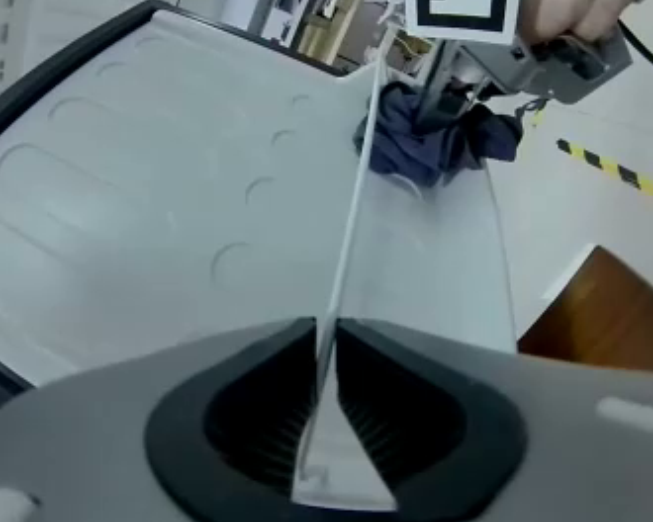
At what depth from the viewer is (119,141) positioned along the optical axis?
6.27 inches

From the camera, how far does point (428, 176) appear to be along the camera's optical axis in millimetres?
251

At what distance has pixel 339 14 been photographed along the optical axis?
209.6 centimetres

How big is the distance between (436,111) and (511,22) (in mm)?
104

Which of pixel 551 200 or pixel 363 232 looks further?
pixel 551 200

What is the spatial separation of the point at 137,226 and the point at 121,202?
1.8 centimetres

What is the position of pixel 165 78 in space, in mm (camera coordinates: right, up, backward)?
(-127, 134, -182)

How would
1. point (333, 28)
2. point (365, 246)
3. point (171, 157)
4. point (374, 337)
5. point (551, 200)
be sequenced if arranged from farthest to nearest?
1. point (333, 28)
2. point (551, 200)
3. point (365, 246)
4. point (171, 157)
5. point (374, 337)

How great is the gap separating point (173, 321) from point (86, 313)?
4.8 cm

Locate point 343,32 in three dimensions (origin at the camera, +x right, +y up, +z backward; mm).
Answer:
(171, 2034, -2164)

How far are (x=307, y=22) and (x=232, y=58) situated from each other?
9.143 ft

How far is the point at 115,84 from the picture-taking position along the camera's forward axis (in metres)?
0.165

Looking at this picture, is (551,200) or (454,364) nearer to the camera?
(454,364)

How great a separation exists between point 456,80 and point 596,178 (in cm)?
105.1

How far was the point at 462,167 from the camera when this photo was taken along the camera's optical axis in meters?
0.248

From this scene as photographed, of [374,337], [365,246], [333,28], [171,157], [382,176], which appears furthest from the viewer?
[333,28]

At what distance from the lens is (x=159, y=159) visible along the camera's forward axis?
167 mm

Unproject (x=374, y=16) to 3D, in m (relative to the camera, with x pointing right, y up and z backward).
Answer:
(0.502, 2.303, -2.213)

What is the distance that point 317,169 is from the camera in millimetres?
214

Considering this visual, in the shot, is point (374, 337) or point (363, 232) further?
point (363, 232)

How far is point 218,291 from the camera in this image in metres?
0.165

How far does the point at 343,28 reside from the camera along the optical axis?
214.1 centimetres

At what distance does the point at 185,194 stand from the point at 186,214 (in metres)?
0.013
